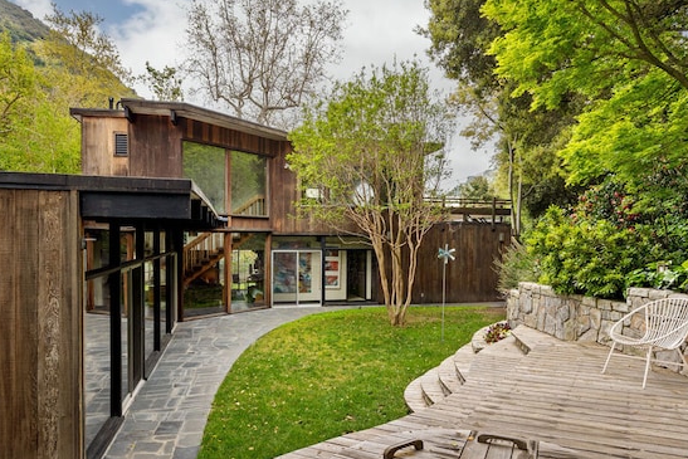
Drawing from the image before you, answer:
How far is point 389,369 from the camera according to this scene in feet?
20.0

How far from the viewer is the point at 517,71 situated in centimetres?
504

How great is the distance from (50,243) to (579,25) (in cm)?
565

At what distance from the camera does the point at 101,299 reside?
169 inches

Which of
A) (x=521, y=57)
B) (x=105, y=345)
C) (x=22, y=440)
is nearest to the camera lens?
(x=22, y=440)

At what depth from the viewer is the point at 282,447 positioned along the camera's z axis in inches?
144

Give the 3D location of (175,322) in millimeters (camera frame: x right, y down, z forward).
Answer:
(-3926, 2168, 8907)

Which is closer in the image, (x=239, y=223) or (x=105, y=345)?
(x=105, y=345)

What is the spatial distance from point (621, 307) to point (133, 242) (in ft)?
21.2

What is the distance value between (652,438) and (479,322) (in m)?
7.19

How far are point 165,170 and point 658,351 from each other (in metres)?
9.69

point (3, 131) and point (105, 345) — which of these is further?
point (3, 131)

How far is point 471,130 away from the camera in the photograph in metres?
16.3

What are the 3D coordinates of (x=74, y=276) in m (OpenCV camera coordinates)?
(-2.00, 0.35, 2.84)

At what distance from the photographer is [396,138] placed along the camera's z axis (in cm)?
881

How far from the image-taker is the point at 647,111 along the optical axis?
17.4ft

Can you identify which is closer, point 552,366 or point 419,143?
point 552,366

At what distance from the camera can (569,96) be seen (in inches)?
452

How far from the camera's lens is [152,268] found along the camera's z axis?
6.29m

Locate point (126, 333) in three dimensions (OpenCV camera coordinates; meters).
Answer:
(-2.70, 1.29, 4.73)

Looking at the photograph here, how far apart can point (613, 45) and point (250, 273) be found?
9.36 meters

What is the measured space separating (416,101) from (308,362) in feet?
19.9

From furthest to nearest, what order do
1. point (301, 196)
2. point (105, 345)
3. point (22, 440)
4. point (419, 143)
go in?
point (301, 196), point (419, 143), point (105, 345), point (22, 440)
